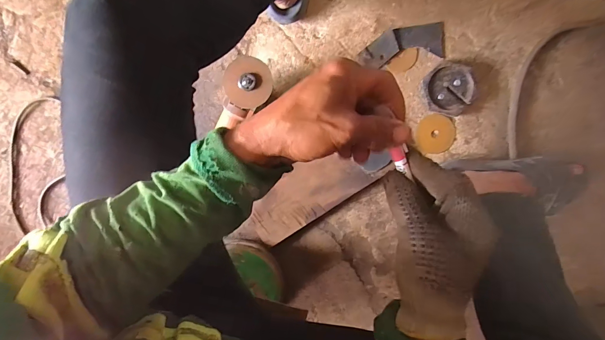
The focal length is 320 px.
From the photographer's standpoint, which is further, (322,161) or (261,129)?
(322,161)

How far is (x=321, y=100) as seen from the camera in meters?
0.228

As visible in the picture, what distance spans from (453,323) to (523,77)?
1.836ft

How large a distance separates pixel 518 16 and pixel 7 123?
1039 mm

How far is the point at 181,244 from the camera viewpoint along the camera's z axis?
246mm

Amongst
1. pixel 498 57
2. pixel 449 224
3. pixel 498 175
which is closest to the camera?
pixel 449 224

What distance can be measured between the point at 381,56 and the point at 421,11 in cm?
11.1

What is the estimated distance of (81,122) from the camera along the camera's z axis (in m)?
0.281

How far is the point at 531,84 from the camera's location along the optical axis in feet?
1.993

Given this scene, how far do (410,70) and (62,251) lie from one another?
611 mm

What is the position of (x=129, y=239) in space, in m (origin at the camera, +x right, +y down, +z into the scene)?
(-0.123, 0.050, 0.229)

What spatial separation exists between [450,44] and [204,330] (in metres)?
0.634

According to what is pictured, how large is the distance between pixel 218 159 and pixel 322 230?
0.473m

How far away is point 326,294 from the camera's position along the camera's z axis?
697mm

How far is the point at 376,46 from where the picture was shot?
2.039 feet

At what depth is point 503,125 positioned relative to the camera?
2.041 ft

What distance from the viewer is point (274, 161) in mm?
243

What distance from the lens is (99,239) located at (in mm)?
226

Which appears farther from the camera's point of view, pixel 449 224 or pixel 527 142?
pixel 527 142

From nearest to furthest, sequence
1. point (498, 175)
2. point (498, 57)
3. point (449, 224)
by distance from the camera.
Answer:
point (449, 224), point (498, 175), point (498, 57)

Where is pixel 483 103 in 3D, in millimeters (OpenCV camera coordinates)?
(351, -130, 620)

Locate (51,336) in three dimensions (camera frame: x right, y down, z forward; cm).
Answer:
(-15.4, 10.2, 19.6)

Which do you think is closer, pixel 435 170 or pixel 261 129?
pixel 261 129
